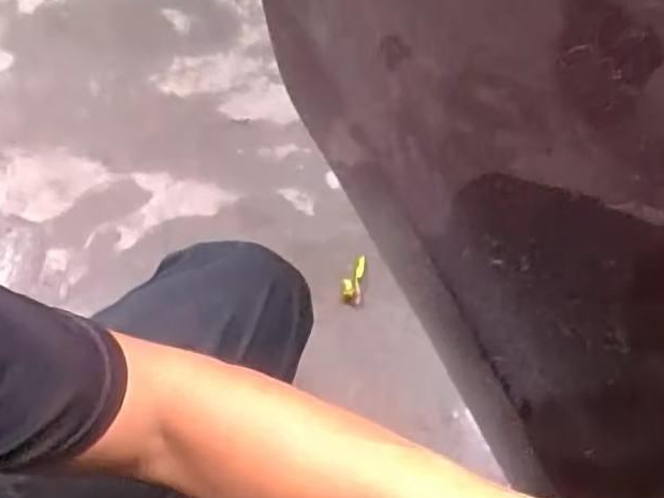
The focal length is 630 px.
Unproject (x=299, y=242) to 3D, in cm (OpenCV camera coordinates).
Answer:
(-6.1, -1.3, 121.6)

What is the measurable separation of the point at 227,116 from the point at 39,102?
0.397 metres

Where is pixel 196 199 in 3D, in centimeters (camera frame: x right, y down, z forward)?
(-25.5, -9.3, 121.8)

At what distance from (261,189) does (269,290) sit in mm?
684

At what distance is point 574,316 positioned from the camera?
1.423 ft

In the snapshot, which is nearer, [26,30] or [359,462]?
[359,462]

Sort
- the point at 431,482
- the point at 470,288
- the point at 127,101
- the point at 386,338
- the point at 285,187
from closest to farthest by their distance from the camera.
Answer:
the point at 431,482
the point at 470,288
the point at 386,338
the point at 285,187
the point at 127,101

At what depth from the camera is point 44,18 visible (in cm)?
156.1

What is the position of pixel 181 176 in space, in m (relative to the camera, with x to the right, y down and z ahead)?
(-0.297, -0.142, 1.278)

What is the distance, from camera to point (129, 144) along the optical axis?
138.2 centimetres

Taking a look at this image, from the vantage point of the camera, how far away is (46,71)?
1441 mm

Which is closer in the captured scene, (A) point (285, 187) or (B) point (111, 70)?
(A) point (285, 187)

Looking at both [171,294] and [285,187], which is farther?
[285,187]

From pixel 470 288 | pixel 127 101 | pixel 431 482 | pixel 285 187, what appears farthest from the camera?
pixel 127 101

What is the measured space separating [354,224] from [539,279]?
0.769 m

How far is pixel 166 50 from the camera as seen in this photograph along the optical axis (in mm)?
1563

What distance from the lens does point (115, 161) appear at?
133.3 cm

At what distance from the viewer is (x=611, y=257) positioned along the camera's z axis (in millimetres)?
405

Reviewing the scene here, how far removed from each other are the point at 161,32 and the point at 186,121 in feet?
1.096

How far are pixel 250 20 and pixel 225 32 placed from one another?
8.8 centimetres

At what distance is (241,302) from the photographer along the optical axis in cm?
62.4

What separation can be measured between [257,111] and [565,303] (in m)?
1.065

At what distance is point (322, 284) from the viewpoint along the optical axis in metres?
1.153
